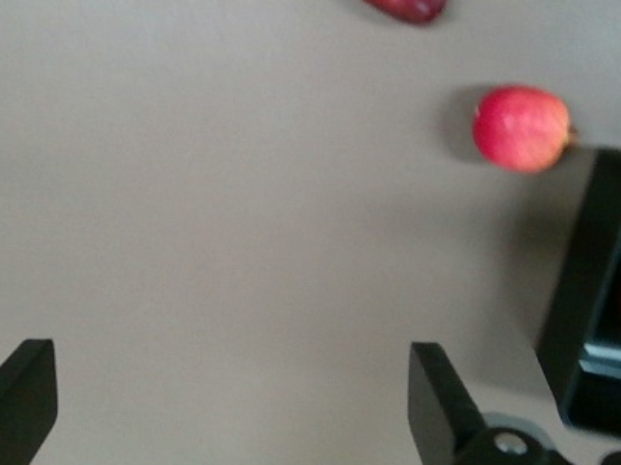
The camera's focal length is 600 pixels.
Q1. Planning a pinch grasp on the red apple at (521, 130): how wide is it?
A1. Side to side, the width of the red apple at (521, 130) is about 7.9 centimetres.

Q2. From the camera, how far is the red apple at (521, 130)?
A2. From the lens, the red apple at (521, 130) is about 49.8 centimetres away.

